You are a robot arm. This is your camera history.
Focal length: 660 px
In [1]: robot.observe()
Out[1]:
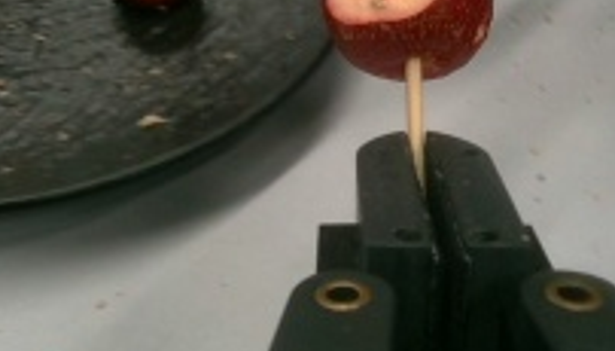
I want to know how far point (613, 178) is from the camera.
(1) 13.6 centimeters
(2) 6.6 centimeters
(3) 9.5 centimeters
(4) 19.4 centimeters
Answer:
4
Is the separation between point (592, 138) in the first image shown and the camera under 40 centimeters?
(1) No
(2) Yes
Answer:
2
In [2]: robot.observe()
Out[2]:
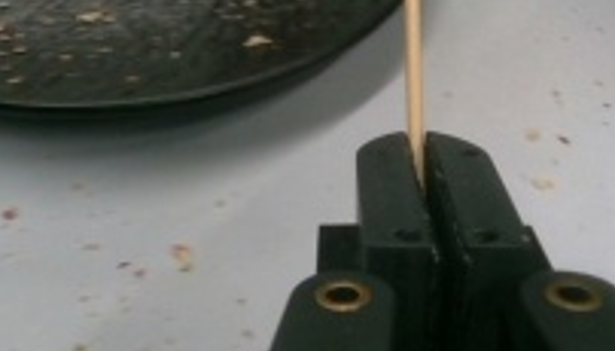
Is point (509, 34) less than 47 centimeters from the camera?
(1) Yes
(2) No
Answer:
1
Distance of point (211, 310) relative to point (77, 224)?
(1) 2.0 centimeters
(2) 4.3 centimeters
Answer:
2
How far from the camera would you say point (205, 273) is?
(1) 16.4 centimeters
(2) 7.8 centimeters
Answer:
1
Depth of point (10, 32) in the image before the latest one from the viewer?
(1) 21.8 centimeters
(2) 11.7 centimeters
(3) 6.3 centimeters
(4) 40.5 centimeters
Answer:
1
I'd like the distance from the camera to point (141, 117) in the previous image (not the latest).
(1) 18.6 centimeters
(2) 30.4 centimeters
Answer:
1
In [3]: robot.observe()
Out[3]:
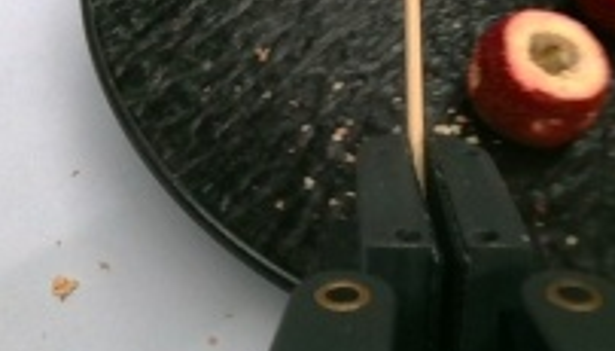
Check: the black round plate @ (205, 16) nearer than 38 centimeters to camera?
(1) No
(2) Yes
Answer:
2
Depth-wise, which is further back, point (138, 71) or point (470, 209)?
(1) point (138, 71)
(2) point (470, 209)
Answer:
1
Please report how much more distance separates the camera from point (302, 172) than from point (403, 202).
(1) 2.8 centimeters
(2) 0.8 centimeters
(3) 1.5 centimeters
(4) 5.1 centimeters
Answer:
4
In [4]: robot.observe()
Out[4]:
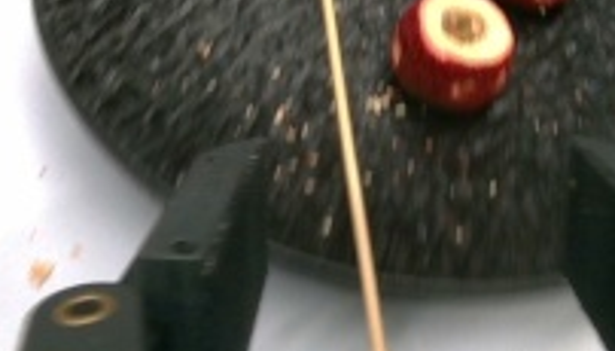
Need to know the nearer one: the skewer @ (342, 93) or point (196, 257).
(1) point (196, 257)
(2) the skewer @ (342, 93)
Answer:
1
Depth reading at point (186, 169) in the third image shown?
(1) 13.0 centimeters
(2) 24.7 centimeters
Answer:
1
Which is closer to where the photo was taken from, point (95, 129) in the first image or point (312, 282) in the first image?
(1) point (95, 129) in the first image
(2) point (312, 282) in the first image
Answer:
2
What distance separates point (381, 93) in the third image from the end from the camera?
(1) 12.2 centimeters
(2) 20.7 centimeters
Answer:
2
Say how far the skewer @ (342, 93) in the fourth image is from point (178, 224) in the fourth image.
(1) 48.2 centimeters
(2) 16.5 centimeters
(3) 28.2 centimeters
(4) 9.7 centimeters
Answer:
4
